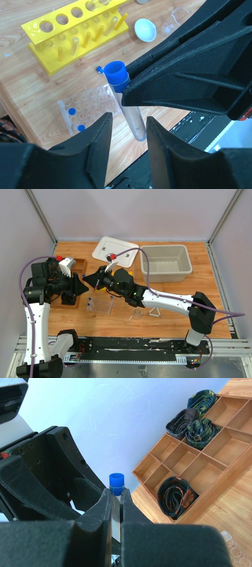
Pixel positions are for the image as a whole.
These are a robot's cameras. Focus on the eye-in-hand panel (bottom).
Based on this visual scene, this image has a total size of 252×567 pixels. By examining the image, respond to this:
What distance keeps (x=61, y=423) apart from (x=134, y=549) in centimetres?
50.8

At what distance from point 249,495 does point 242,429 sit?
0.18 m

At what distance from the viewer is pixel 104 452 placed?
0.56 m

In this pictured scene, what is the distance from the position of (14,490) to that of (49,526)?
0.343 ft

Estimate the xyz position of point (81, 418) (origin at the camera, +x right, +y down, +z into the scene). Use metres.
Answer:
(-0.128, -0.158, 0.491)

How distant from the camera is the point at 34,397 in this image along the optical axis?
1.406ft

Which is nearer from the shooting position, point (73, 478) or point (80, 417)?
point (73, 478)

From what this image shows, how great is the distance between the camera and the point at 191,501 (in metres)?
0.38

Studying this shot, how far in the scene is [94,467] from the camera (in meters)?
0.57

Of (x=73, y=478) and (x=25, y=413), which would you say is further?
(x=25, y=413)

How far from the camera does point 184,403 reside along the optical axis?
579mm

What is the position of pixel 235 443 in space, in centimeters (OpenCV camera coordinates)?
(27.5, -7.3, 42.2)

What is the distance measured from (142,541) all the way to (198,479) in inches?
17.93

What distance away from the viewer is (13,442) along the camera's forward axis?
142 mm

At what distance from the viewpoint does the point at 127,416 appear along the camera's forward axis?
1.752ft

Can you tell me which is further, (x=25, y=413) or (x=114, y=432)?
(x=114, y=432)

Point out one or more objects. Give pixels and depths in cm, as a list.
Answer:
- brown wooden divided tray [212, 453]: 43.8 cm

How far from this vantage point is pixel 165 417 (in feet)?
1.90
